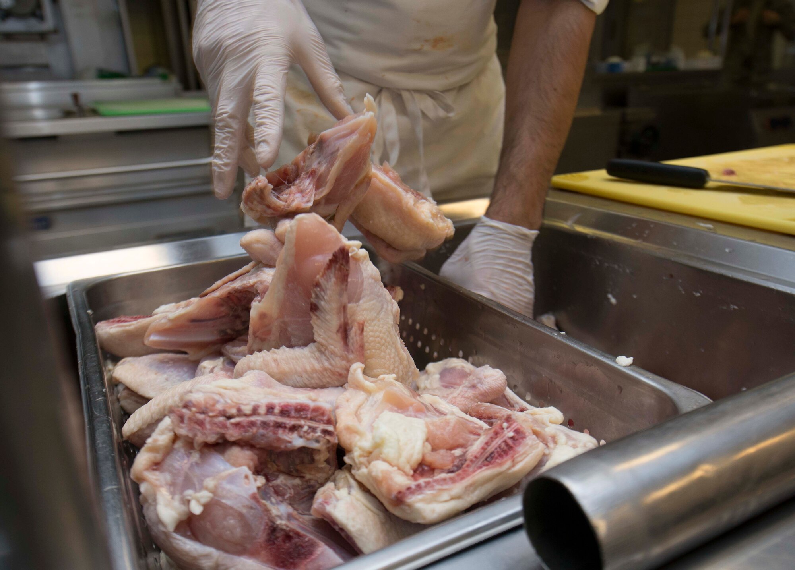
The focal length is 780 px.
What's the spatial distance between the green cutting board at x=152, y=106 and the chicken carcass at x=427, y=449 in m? 1.432m
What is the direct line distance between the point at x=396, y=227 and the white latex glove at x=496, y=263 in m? 0.180m
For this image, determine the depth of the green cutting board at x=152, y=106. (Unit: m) 1.773m
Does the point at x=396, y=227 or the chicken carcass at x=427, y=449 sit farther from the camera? the point at x=396, y=227
